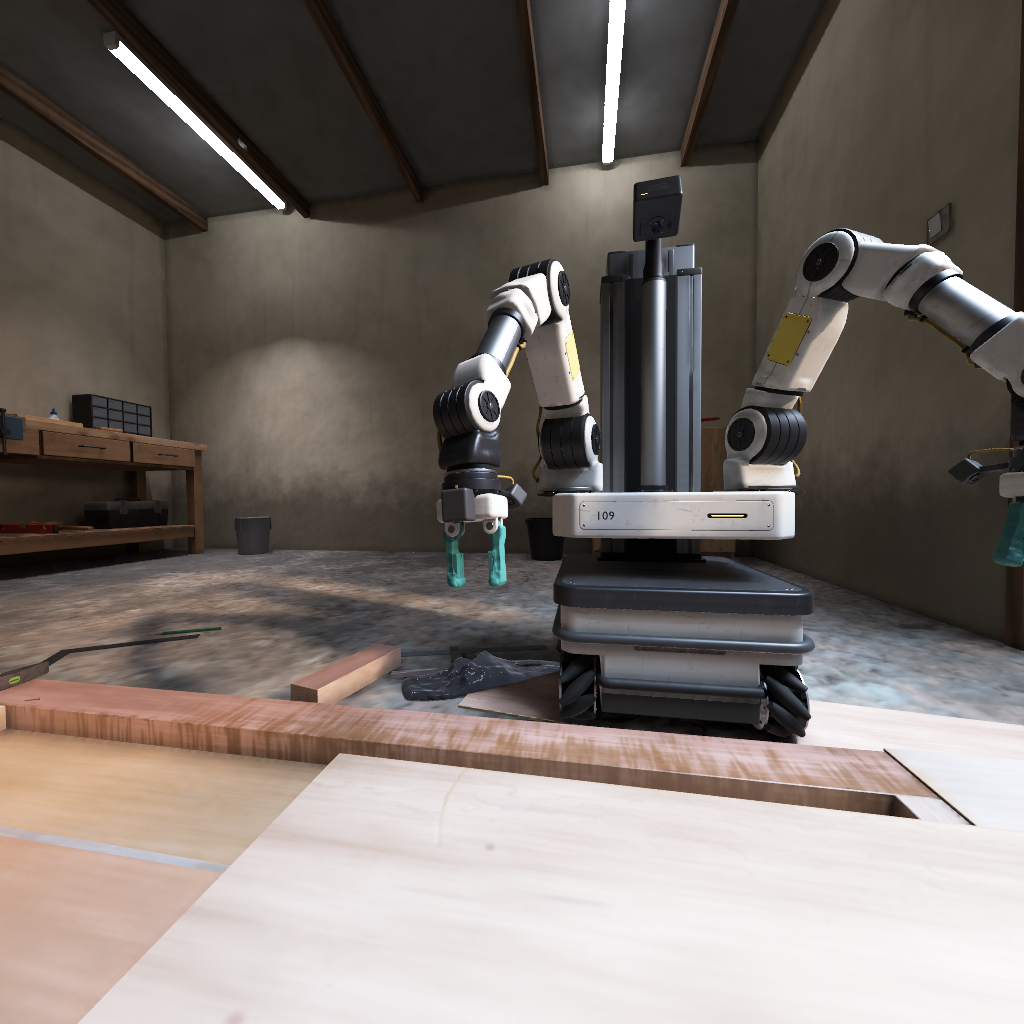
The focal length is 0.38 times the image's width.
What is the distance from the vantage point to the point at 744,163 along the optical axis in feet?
8.93

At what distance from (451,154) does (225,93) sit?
1291 mm

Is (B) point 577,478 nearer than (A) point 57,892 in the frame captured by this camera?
No

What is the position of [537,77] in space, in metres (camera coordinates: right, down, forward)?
(0.137, -2.337, 2.259)

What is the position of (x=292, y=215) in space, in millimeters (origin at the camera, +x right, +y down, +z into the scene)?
(-1718, -2320, 3287)

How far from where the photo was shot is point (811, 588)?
1822 mm

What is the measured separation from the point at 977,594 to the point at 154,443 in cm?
410.1

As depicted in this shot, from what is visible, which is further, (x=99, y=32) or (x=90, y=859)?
(x=99, y=32)

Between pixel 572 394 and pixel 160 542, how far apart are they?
160.42 inches

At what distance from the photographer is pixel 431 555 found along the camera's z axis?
2.97 meters

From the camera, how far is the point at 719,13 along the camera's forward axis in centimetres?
197.4

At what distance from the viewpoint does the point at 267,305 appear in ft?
10.98

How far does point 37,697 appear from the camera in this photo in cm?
66.6

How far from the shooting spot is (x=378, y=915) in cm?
30.5

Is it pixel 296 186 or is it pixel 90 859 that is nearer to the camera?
pixel 90 859

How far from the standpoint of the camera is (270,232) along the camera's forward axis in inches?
130.87

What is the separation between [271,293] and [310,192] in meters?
0.79

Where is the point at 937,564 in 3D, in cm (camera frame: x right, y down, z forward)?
(134.7, 16.6, 132.9)

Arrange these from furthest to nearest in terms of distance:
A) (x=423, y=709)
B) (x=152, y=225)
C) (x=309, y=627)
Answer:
(x=152, y=225), (x=309, y=627), (x=423, y=709)

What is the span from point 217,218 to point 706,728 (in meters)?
4.71

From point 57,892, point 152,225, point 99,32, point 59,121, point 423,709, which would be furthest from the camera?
point 152,225

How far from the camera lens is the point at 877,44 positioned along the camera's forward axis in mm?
1600

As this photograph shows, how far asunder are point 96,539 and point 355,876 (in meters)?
3.19
